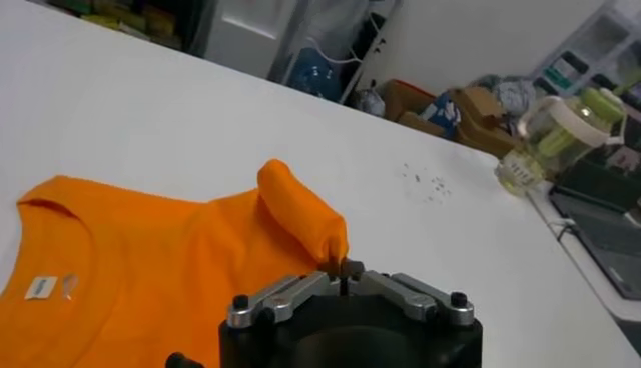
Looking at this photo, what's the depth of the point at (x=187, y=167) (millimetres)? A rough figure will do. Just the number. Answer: 359
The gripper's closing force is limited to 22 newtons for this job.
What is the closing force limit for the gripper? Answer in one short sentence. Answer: The closing force limit is 22 newtons.
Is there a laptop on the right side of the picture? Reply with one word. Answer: Yes
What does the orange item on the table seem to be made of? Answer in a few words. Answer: Soft fabric
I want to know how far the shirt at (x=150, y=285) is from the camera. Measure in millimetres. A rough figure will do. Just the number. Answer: 271
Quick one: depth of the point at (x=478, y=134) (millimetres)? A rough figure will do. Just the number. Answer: 2044
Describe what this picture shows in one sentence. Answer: A robot gripper is pinching part of an orange shirt on a white table, with a clear bottle, a laptop and some boxes and clutter in the background.
